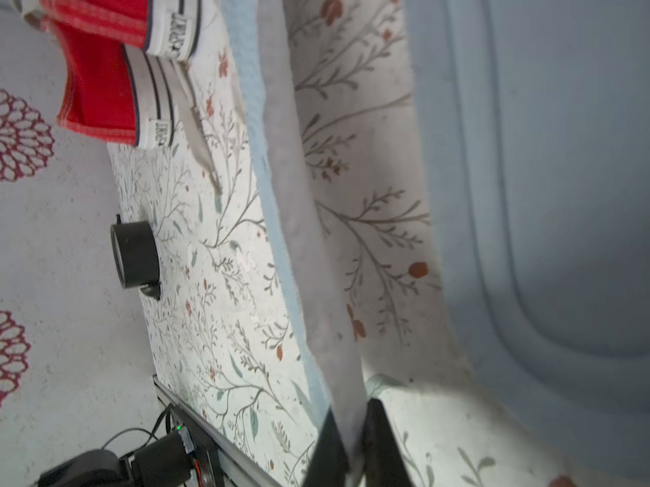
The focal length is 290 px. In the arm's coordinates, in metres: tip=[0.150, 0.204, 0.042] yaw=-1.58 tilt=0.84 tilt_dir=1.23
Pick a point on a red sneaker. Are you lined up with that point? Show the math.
Red sneaker: pixel (116, 100)
Spot straight below the gripper: (414, 377)
Offset right in the picture ≈ -0.274 m
Offset up in the picture ≈ 0.129 m
Picture right, in the arm's axes = (cos(yaw), sin(yaw)) = (cos(-1.58), sin(-1.58)) = (-0.009, -1.000)
Picture up, in the arm's axes = (-sin(yaw), cos(yaw)) = (1.000, -0.009)
Move = offset right × picture right + offset up × picture up = -0.274 × (-0.009, -1.000) + 0.129 × (1.000, -0.009) = (0.131, 0.273) m
New position = tip + move = (0.150, 0.204) + (0.131, 0.273) = (0.281, 0.477) m
Length of the move = √(0.131² + 0.273²) = 0.303 m
Lined up (within 0.02 m)? 0.303 ≥ 0.02, so no
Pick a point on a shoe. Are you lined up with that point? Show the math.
Shoe: pixel (148, 20)
Spot straight below the gripper: (414, 377)
Offset right in the picture ≈ -0.181 m
Offset up in the picture ≈ 0.160 m
Picture right, in the arm's axes = (cos(yaw), sin(yaw)) = (cos(-1.58), sin(-1.58)) = (-0.009, -1.000)
Picture up, in the arm's axes = (-sin(yaw), cos(yaw)) = (1.000, -0.009)
Move = offset right × picture right + offset up × picture up = -0.181 × (-0.009, -1.000) + 0.160 × (1.000, -0.009) = (0.162, 0.180) m
New position = tip + move = (0.150, 0.204) + (0.162, 0.180) = (0.312, 0.384) m
Length of the move = √(0.162² + 0.180²) = 0.242 m
Lined up (within 0.02 m)? 0.242 ≥ 0.02, so no
